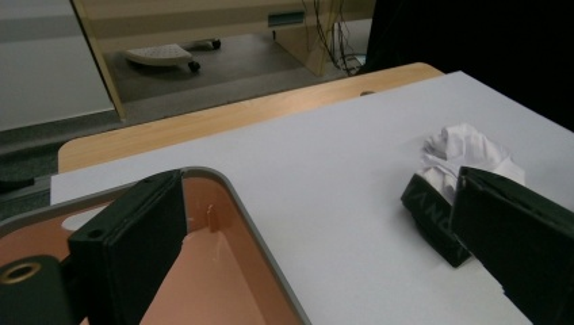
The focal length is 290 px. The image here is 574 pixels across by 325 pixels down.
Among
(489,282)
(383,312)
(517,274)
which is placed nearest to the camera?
(517,274)

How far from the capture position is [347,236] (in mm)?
341

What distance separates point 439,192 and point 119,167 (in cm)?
39.4

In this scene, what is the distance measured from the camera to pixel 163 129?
1.567 ft

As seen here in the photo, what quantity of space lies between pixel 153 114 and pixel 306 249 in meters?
1.380

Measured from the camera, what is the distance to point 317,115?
0.507 metres

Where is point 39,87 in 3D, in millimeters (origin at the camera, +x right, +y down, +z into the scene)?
(-975, -297, 1148)

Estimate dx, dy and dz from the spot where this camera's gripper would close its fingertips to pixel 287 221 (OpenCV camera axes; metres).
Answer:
(-0.009, 0.062, 0.236)

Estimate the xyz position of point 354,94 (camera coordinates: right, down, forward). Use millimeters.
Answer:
(138, -142, 609)

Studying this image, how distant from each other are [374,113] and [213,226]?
35.5 cm

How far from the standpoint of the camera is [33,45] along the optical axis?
41.56 inches

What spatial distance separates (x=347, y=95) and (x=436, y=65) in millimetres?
949

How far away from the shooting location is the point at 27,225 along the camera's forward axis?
0.228m

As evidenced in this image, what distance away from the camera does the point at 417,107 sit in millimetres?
554

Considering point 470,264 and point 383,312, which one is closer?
point 383,312

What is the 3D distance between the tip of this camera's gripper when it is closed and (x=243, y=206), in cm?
14.7

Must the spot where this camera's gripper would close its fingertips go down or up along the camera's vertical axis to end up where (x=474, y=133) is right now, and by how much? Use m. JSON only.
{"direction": "up", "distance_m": 0.047}

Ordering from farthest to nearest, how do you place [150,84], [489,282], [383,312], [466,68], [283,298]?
[150,84]
[466,68]
[489,282]
[383,312]
[283,298]

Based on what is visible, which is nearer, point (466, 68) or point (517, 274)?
point (517, 274)

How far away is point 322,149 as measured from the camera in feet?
1.462

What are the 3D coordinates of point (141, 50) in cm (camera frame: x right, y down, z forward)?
(-85.8, -65.8, 171.7)

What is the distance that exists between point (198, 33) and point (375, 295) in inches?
54.62

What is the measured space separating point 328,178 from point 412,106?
267 mm

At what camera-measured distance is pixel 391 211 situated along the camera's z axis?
372 millimetres

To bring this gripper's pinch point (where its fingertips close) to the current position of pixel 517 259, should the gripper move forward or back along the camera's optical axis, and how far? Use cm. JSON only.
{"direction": "back", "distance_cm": 4.5}

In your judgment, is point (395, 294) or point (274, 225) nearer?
point (395, 294)

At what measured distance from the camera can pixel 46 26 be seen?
104.0 cm
